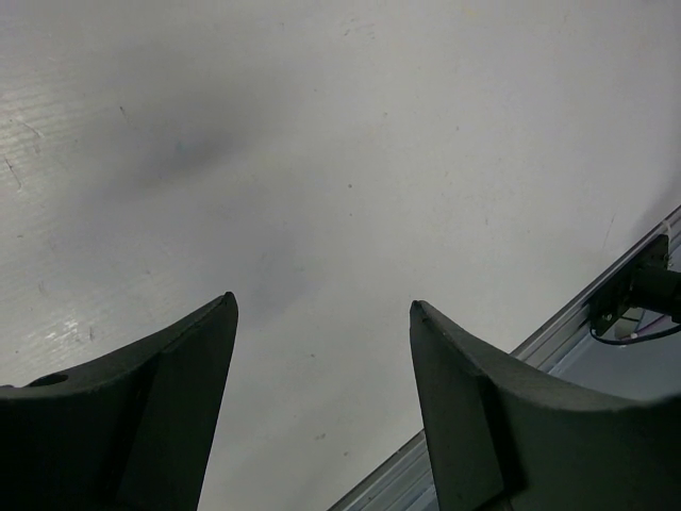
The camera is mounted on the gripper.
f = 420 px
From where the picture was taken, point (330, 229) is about 331 mm away.
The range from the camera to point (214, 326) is 123 mm.
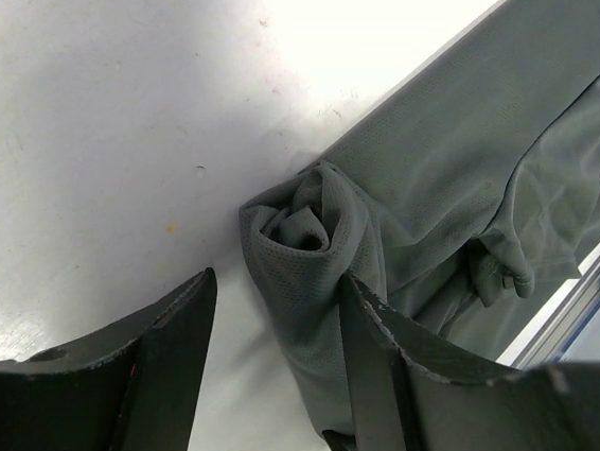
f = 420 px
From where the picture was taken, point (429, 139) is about 179 mm away.
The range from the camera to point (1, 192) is 104 mm.
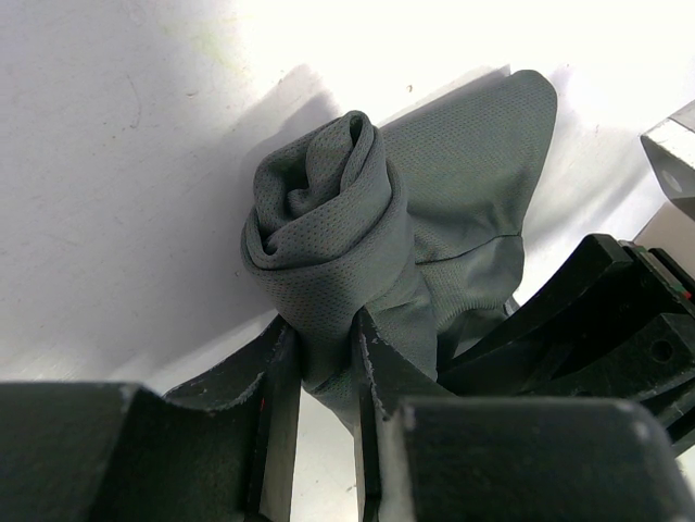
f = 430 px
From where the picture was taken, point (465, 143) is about 167 mm away.
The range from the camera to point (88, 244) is 107 mm.
